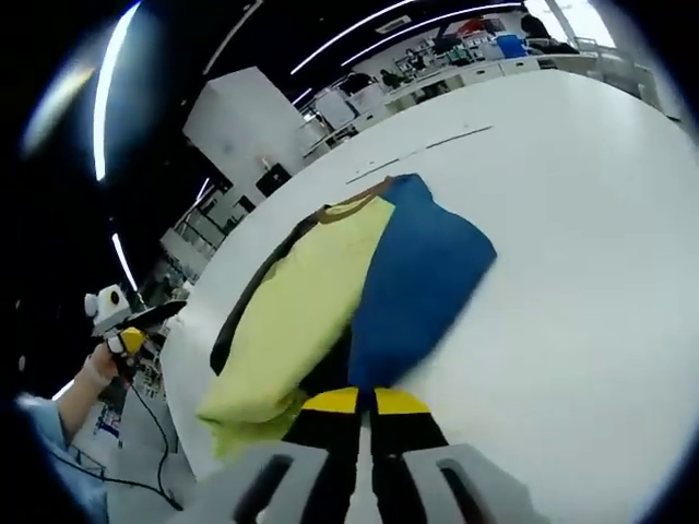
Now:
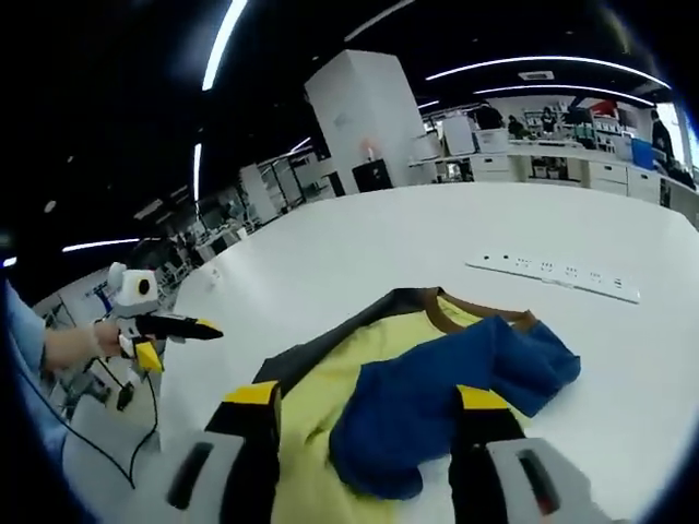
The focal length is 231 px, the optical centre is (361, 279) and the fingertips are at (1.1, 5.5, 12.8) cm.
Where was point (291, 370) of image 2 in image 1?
[239, 307]
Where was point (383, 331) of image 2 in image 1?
[295, 250]
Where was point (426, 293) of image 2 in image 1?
[317, 212]
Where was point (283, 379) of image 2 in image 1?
[232, 318]
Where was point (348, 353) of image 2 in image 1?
[276, 275]
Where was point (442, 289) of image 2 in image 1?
[328, 205]
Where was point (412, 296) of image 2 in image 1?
[309, 220]
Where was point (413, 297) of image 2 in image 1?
[309, 220]
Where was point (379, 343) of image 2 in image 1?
[294, 258]
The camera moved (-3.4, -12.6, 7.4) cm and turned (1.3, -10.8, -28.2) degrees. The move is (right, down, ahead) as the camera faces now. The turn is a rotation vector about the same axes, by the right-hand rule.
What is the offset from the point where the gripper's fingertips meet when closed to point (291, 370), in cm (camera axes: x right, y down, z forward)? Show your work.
Match in image 1: (239, 307)
Lens distortion: too large to triangulate
Depth by eye ≈ 23.4 cm
Right of the camera ≈ -7.8 cm
Down from the camera ≈ 10.2 cm
Offset = (right, down, depth) − fingertips = (-7.8, 10.2, 23.4) − (1.1, 5.5, 12.8) = (-8.9, 4.7, 10.6) cm
Between the fingers? no
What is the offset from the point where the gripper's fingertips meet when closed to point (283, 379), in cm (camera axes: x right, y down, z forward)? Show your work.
Match in image 1: (232, 318)
Lens distortion: too large to triangulate
Depth by eye ≈ 22.2 cm
Right of the camera ≈ -8.4 cm
Down from the camera ≈ 10.8 cm
Offset = (right, down, depth) − fingertips = (-8.4, 10.8, 22.2) − (1.1, 5.5, 12.8) = (-9.5, 5.3, 9.4) cm
Between the fingers? no
